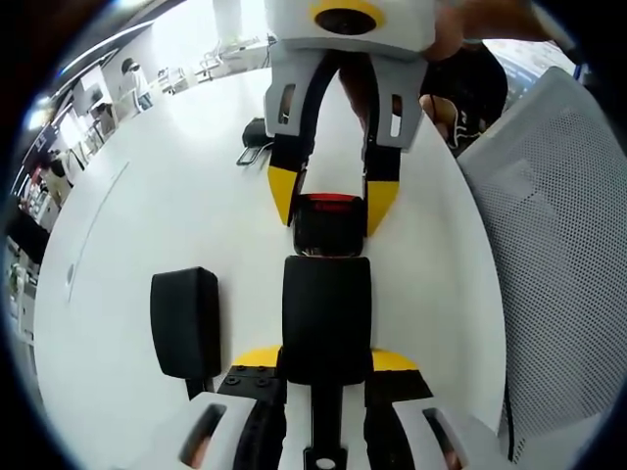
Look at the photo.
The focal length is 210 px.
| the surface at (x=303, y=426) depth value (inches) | 3.9 |
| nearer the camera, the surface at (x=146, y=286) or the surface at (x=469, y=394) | surface at (x=469, y=394) |
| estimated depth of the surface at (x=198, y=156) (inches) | 8.4 |
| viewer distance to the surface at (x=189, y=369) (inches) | 3.8 |
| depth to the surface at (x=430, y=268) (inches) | 6.0 |
